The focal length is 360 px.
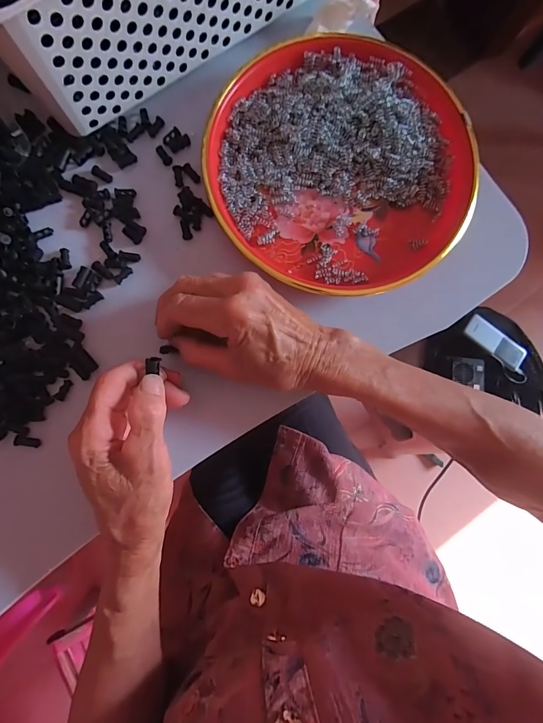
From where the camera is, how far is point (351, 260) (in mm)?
306

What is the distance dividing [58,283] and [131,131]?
146 millimetres

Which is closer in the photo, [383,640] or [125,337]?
[383,640]

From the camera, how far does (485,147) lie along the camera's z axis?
1414mm

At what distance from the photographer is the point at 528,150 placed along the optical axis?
53.58 inches

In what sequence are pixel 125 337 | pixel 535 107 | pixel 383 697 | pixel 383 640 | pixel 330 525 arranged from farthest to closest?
pixel 535 107
pixel 330 525
pixel 125 337
pixel 383 640
pixel 383 697

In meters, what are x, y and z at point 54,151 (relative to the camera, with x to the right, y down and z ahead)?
(-0.182, -0.177, 0.302)

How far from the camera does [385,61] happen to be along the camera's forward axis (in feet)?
1.00

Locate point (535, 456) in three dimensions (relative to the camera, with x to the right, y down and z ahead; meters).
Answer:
(0.177, 0.064, 0.240)

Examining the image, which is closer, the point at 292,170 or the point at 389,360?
the point at 389,360

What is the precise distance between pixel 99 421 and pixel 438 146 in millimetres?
345

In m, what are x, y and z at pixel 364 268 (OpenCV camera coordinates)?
(0.079, -0.079, 0.305)

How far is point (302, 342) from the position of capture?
243mm

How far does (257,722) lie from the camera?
0.653 feet

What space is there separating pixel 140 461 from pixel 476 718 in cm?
22.1

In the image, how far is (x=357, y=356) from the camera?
0.844 feet

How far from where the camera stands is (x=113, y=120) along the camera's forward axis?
1.003 ft

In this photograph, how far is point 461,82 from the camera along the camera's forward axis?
1280mm

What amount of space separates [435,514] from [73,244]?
1.12 m

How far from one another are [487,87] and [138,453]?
172.5cm

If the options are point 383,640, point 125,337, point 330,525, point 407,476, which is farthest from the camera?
point 407,476

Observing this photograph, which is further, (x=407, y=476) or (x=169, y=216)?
(x=407, y=476)
